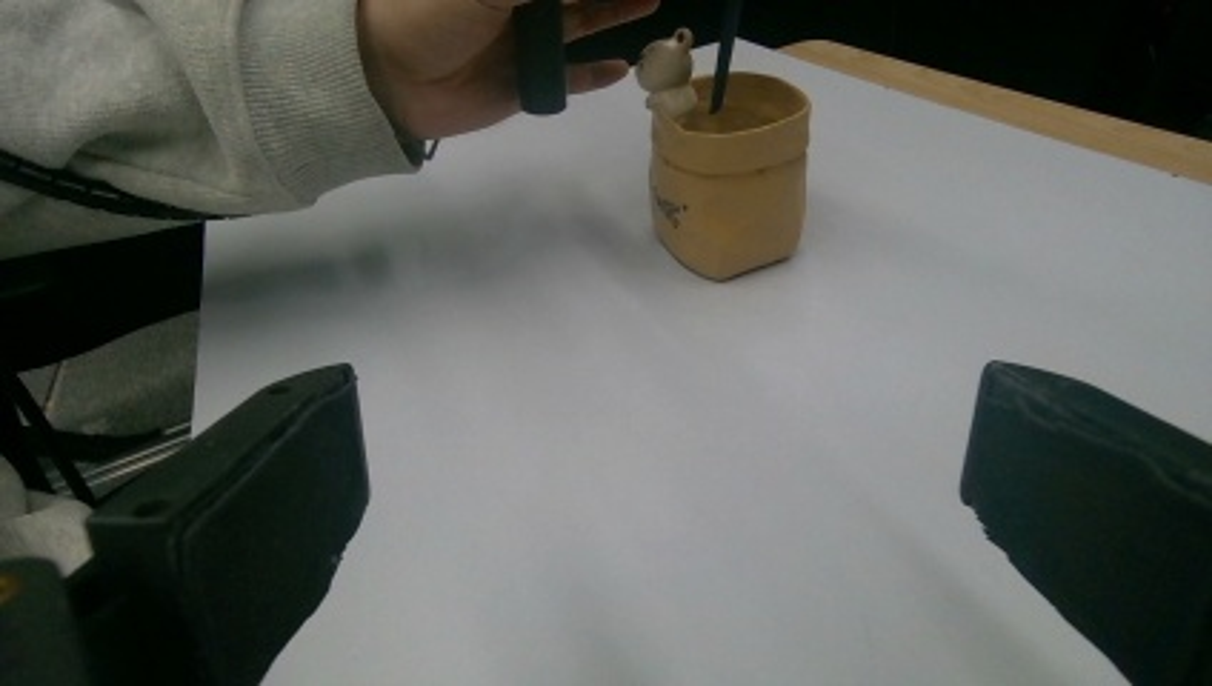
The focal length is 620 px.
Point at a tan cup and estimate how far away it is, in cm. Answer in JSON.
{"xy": [730, 155], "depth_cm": 26.6}
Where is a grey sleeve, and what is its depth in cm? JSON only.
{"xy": [195, 101], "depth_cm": 27.4}
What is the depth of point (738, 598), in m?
0.189
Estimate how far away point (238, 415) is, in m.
0.073
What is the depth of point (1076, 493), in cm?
7.0
